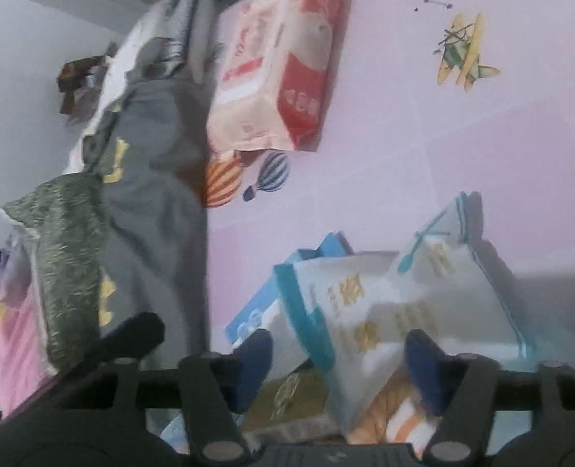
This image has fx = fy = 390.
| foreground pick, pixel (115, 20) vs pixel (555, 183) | pixel (555, 183) |
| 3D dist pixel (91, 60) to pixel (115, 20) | 326 mm |
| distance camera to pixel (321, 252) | 292 mm |
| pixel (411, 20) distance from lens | 271 mm |
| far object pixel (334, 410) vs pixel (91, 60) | pixel (91, 60) |
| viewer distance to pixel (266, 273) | 341 mm |
